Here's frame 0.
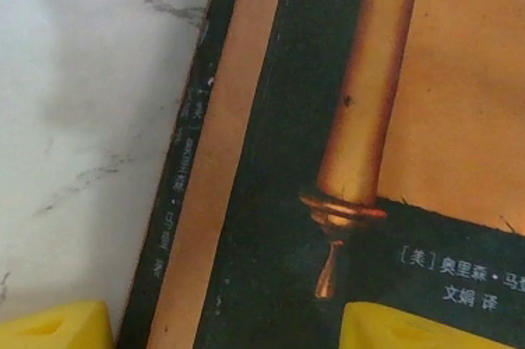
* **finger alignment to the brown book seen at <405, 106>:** Right 3.2 cm and up 3.2 cm.
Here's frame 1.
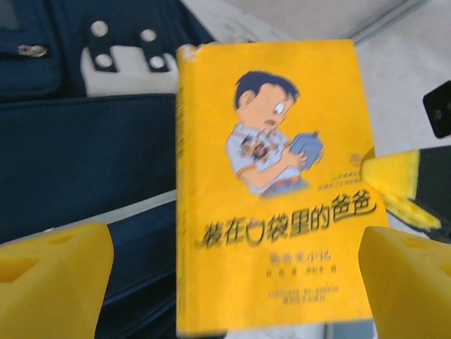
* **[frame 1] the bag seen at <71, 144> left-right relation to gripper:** Left.
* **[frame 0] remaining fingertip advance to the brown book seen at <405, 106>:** 2.4 cm.
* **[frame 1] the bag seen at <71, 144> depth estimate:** 25.0 cm.
